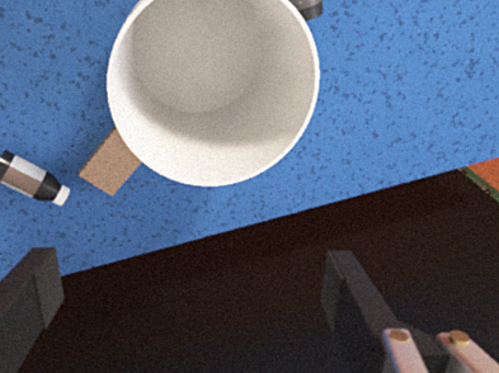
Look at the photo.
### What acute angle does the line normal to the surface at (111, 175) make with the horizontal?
90°

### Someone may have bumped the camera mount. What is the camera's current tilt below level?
57°

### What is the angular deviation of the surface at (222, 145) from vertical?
5°

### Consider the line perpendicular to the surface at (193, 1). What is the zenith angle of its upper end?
0°

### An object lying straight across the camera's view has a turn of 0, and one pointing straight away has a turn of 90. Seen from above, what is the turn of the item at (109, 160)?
45°

